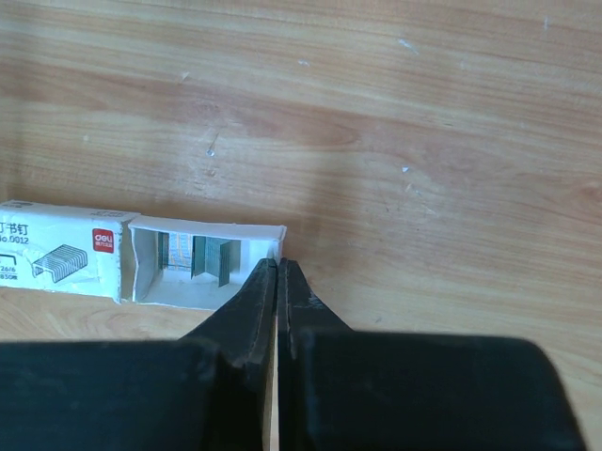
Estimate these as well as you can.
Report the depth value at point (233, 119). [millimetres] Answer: It's 140 mm away.
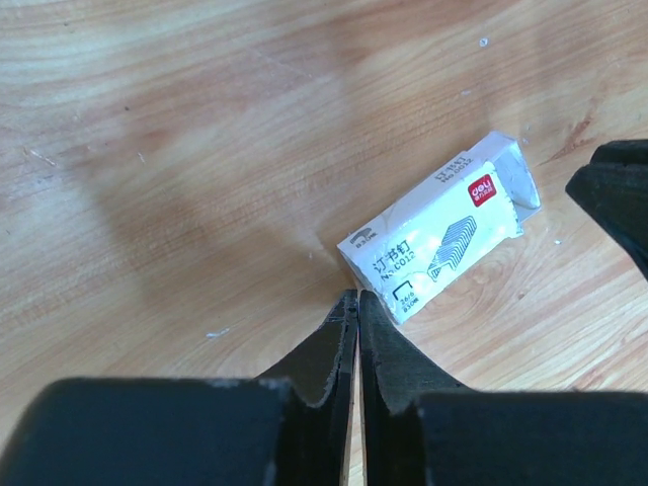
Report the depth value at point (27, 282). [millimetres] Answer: It's 117 mm away.
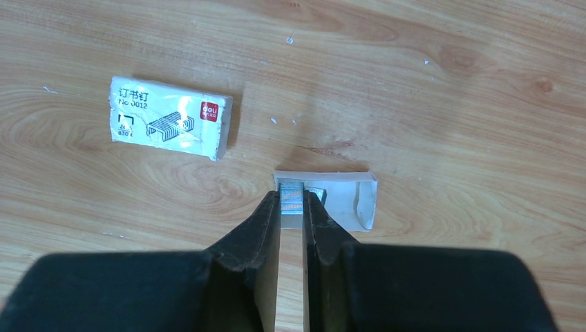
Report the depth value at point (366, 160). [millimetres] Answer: It's 165 mm away.
